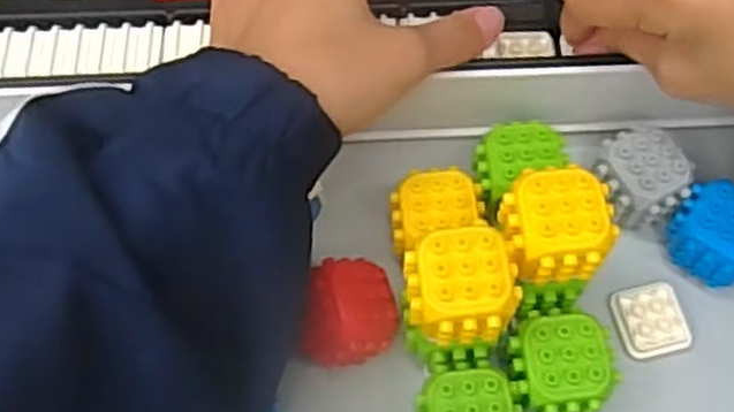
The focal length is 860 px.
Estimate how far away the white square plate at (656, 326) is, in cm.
35.5
